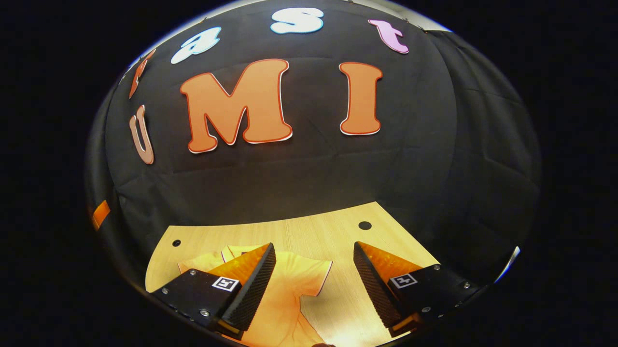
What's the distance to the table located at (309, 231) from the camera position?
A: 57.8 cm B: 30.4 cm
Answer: A
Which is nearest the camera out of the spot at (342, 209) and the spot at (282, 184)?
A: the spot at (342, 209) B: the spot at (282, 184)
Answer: B
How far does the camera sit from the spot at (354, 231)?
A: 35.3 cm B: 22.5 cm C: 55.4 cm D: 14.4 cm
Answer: C
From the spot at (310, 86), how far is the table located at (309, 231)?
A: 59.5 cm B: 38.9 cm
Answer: A
